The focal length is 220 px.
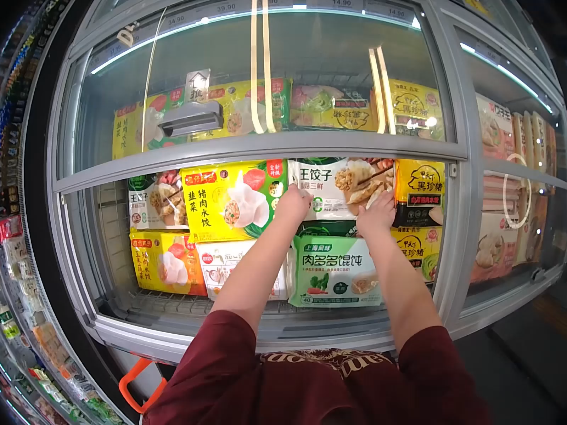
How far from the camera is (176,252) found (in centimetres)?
59.6

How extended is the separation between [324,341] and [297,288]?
20.2cm

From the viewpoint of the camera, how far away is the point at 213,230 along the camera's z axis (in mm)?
543

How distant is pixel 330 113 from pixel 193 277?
63.5 cm

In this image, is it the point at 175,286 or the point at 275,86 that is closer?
the point at 275,86

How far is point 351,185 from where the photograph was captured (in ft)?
1.57

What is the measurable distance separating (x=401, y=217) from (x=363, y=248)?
0.12m

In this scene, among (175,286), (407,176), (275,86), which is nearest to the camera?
(407,176)

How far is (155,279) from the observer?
1.972 ft

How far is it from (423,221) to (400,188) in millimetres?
104

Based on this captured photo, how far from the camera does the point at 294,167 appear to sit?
468 mm

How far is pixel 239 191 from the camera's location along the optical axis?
52.0 centimetres

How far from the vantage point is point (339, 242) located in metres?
0.48

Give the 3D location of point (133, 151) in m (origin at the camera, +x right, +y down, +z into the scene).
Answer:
(-0.423, -0.178, 0.496)

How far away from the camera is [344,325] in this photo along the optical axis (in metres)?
0.51

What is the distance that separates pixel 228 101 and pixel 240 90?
45 millimetres

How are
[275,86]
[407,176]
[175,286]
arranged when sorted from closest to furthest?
[407,176]
[275,86]
[175,286]

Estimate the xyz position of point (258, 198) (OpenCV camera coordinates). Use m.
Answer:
(-0.059, -0.033, 0.523)

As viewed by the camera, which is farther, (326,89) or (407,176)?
(326,89)

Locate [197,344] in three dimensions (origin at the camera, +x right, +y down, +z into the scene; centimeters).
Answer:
(-10.4, 15.6, 21.2)

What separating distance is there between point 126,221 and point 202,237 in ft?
1.15

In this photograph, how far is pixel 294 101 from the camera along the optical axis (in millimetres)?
579
